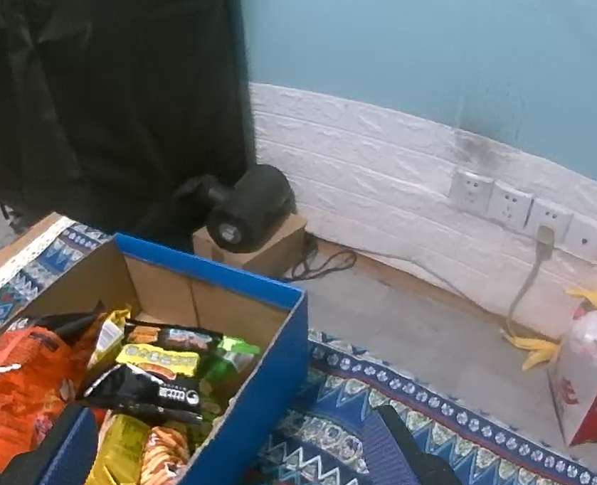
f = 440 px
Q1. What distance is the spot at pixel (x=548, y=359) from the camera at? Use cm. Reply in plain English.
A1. 83.7cm.

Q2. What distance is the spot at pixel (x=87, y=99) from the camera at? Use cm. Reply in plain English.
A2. 66.2cm.

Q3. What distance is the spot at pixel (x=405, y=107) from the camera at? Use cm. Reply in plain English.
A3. 81.2cm.

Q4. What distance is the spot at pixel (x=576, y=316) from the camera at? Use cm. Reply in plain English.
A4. 64.0cm.

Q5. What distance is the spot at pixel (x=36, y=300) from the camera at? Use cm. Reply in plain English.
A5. 34.0cm.

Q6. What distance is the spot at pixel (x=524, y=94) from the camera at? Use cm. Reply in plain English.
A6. 66.2cm.

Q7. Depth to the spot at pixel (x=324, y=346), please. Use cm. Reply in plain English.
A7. Depth: 42.0cm.

